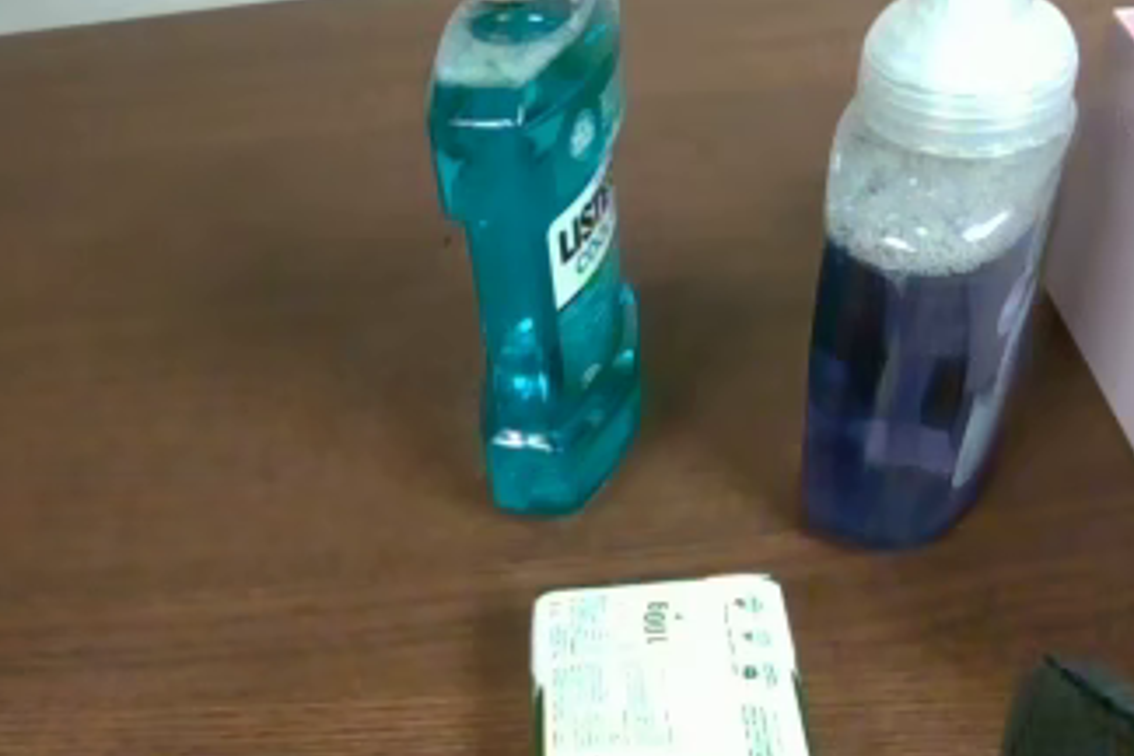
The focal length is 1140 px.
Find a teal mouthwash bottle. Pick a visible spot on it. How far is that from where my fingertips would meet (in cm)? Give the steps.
Where the fingertips would meet: pixel (466, 723), depth ≈ 9.5 cm
Teal mouthwash bottle: pixel (523, 113), depth ≈ 23.7 cm
Forward = object depth - fingertip depth = 23.7 - 9.5 = 14.2 cm
Right of the fingertips ≈ 1.0 cm
Down from the fingertips ≈ -7.7 cm
Straight-line distance = sqrt(forward^2 + right^2 + down^2) = sqrt(14.2^2 + 1.0^2 + (-7.7)^2) = 16.2 cm
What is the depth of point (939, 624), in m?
0.27
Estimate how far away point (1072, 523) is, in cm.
29.0
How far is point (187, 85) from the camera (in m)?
0.55
